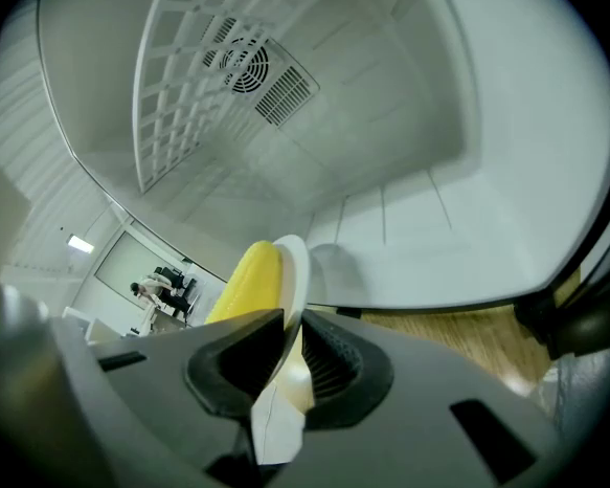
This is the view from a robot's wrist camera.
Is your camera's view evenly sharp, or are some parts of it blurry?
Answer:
Blurry toward the edges
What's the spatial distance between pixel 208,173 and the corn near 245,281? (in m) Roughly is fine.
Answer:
0.24 m
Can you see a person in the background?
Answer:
Yes, at the left
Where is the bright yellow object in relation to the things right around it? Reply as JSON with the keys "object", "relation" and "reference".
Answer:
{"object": "yellow object", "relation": "on", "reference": "white plate"}
